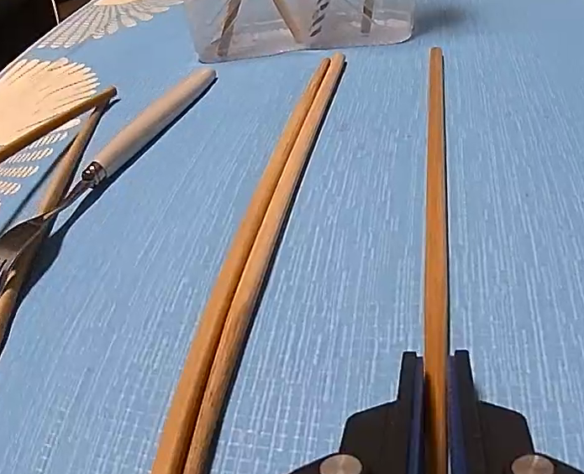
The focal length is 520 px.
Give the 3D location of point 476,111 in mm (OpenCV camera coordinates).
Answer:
(81, -57, 215)

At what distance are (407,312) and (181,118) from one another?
0.577 ft

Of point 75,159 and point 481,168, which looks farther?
point 75,159

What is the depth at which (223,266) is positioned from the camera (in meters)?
0.171

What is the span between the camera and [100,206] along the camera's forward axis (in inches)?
8.64

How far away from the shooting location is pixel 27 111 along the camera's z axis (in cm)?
33.6

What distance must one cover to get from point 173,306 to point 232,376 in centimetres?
3.6

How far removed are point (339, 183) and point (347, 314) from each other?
0.064m

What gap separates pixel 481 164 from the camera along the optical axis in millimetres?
186

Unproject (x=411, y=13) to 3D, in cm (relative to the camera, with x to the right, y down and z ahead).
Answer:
(6.6, -13.6, 28.6)

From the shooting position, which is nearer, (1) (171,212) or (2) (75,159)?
(1) (171,212)

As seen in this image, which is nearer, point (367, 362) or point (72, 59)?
point (367, 362)

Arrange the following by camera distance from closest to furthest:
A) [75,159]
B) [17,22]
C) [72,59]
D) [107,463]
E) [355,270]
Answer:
1. [107,463]
2. [355,270]
3. [75,159]
4. [72,59]
5. [17,22]

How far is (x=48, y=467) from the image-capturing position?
12.7 centimetres

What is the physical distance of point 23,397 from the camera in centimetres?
14.8

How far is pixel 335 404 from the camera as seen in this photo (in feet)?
0.415

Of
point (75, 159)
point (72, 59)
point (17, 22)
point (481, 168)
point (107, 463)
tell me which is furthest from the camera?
point (17, 22)

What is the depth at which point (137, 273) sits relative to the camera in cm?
17.9

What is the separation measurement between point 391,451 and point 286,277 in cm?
8.5

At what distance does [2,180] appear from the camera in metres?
0.270

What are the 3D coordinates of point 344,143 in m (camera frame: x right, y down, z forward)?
(0.021, -0.040, 0.216)

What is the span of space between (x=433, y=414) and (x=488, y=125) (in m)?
0.137

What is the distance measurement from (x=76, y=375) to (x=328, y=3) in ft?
0.805
